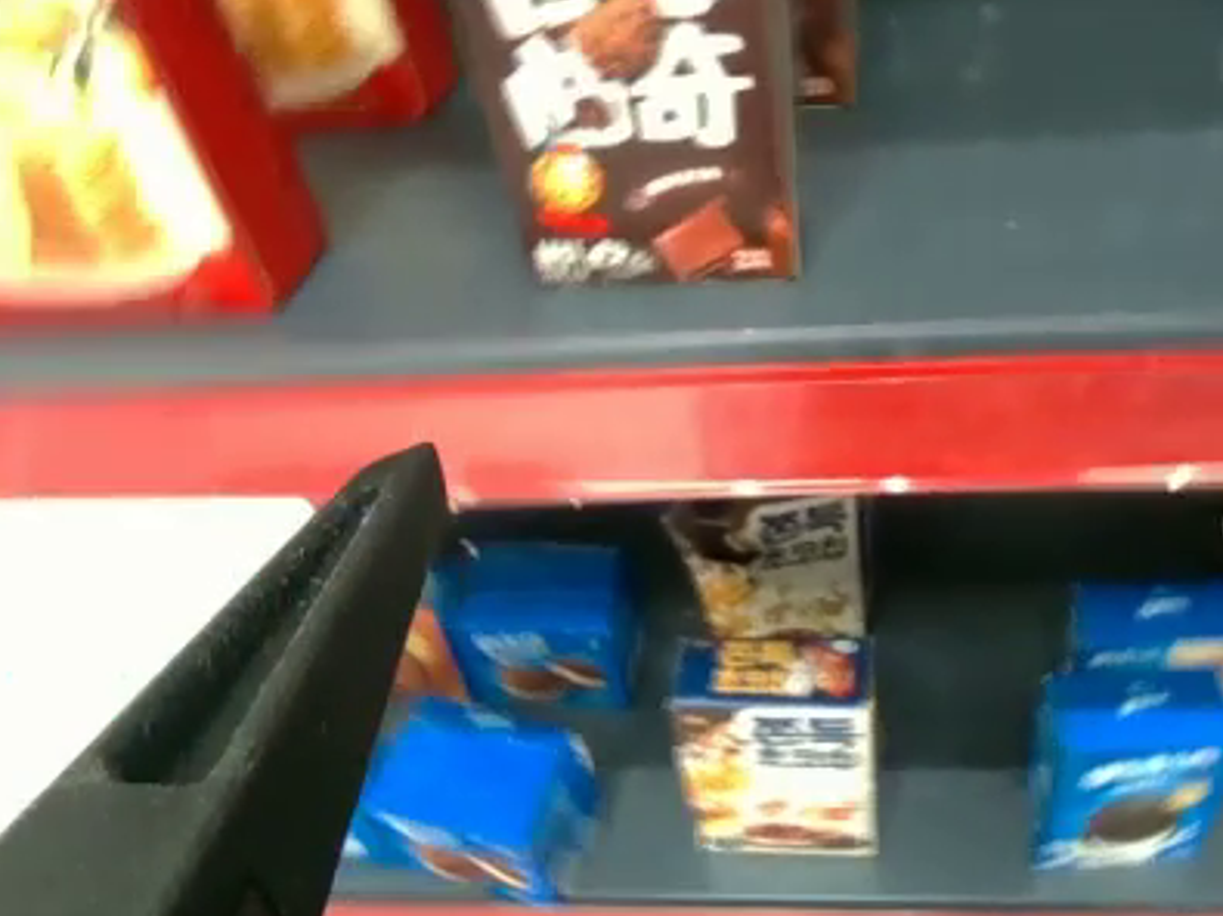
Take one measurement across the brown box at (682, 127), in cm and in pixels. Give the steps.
Actual size ≈ 8.8 cm
Edge pixels: (490, 132), (791, 125)
Size in pixels = √((791 − 490)² + (132 − 125)²) = 301 px
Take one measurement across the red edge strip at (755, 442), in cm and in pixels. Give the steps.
Actual size ≈ 3.8 cm
Edge pixels: (754, 368), (756, 491)
Size in pixels = √((756 − 754)² + (491 − 368)²) = 123 px
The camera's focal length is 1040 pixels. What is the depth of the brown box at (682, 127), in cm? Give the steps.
Depth = focal length × actual size / size in pixels = 1040 × 8.8 / 301 = 30.4 cm
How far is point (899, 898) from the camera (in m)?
0.623
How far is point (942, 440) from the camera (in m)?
0.309
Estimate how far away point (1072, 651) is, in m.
0.587
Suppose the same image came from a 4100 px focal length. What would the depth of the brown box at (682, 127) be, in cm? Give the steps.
Depth = focal length × actual size / size in pixels = 4100 × 8.8 / 301 = 119.9 cm
